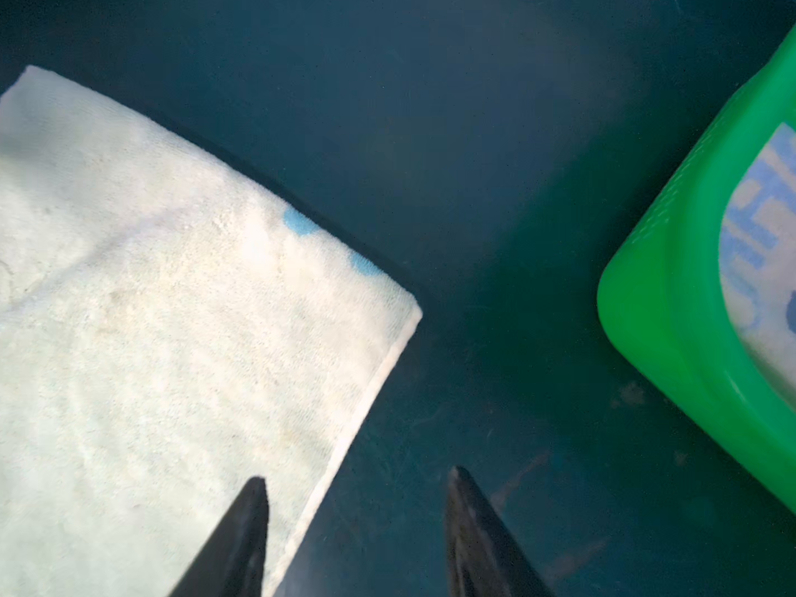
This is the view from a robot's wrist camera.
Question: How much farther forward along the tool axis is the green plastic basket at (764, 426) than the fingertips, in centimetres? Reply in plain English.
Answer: Counting only the direction the gripper points, the green plastic basket at (764, 426) is ahead of the jaw tips by 2.9 centimetres.

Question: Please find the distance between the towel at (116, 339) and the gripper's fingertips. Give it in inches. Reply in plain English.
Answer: Measured from the fingertips, the towel at (116, 339) is 6.4 inches away.

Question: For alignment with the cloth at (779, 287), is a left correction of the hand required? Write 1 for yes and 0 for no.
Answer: 0

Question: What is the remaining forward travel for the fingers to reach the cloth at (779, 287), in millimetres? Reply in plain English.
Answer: Only counting the approach direction, the cloth at (779, 287) is forward of the fingertip plane by 108 millimetres.

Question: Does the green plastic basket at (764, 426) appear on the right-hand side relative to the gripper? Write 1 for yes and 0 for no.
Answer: 1

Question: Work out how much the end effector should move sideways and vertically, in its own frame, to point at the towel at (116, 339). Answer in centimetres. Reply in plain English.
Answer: To line the gripper up with the towel at (116, 339) in its own frame, it should move 12.0 centimetres left and 2.8 centimetres down.

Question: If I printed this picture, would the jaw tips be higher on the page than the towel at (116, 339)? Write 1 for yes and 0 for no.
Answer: 0.

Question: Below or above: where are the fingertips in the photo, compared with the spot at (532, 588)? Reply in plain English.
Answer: In the photo, the fingertips are above the spot at (532, 588).

